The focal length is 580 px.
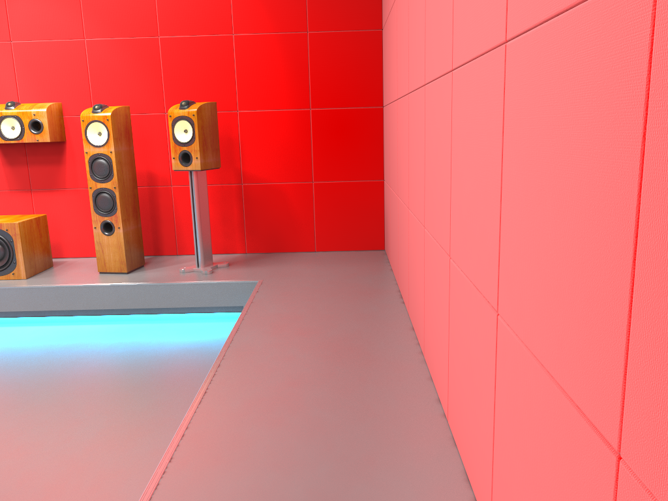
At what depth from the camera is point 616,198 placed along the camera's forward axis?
0.62 meters

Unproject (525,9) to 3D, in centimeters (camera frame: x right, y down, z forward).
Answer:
(30, -38, 91)

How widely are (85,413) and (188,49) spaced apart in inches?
99.7

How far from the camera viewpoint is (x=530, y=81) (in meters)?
0.89

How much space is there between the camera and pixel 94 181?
3.56 m

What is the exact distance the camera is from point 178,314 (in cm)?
364

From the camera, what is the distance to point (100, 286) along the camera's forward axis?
11.2 ft

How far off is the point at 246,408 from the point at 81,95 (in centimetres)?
301

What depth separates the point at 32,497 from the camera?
1825 mm

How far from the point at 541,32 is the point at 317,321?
6.45 ft

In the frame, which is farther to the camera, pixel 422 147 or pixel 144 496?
pixel 422 147

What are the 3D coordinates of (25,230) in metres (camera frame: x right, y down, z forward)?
(-1.92, -0.12, 3.60)

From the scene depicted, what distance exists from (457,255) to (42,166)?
3.55 meters

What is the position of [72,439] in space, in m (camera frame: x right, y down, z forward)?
(-0.98, 0.71, 2.17)

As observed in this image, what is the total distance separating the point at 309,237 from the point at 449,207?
260cm

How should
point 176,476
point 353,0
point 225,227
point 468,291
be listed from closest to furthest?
point 468,291 → point 176,476 → point 353,0 → point 225,227

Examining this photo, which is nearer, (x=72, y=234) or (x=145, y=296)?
(x=145, y=296)

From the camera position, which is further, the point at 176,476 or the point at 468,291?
the point at 176,476

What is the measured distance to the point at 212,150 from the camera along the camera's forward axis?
3.59 metres

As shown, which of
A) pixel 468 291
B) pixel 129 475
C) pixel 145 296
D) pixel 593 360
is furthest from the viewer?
pixel 145 296

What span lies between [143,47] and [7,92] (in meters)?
1.00

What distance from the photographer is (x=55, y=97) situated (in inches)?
156

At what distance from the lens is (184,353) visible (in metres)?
2.98
